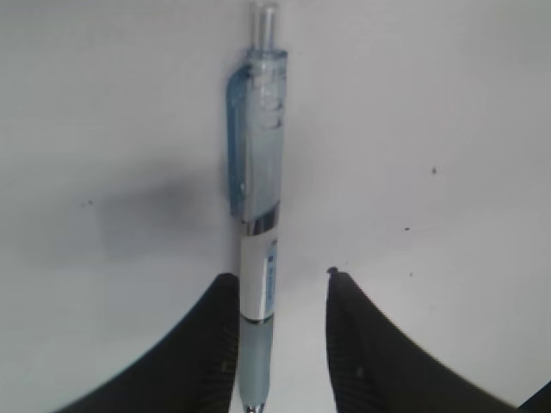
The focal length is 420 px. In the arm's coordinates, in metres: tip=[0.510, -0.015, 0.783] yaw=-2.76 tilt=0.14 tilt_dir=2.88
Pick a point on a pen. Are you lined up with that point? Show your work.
Pen: at (256, 224)
Spot straight below the gripper: (278, 273)
Gap right in the image ≈ -0.007 m
Gap up in the image ≈ 0.019 m
Image right, in the arm's axes = (cos(yaw), sin(yaw)) = (cos(-2.76), sin(-2.76)) = (-0.928, -0.372)
Image up, in the arm's axes = (-sin(yaw), cos(yaw)) = (0.372, -0.928)
Move = gap right × image right + gap up × image up = -0.007 × (-0.928, -0.372) + 0.019 × (0.372, -0.928) = (0.014, -0.015) m
New position = tip + move = (0.510, -0.015) + (0.014, -0.015) = (0.524, -0.030) m
Length of the move = √(0.014² + (-0.015)²) = 0.021 m
Lined up (within 0.02 m)? 0.021 ≥ 0.02, so no
